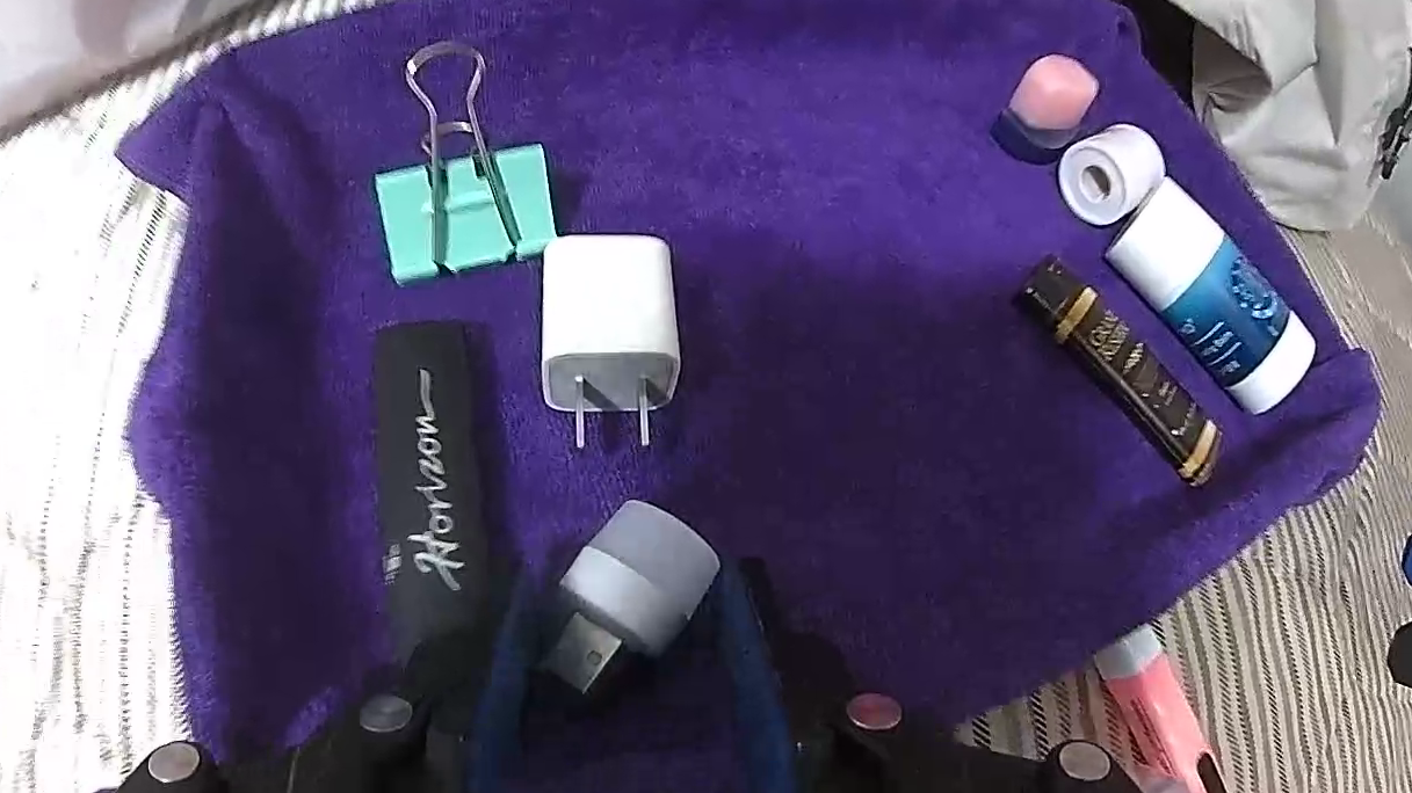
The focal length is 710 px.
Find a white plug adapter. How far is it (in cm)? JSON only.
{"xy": [609, 300], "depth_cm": 14.0}
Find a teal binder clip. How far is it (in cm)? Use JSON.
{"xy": [486, 206], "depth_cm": 16.5}
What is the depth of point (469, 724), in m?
0.08
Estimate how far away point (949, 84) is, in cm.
22.5
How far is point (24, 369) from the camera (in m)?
0.16
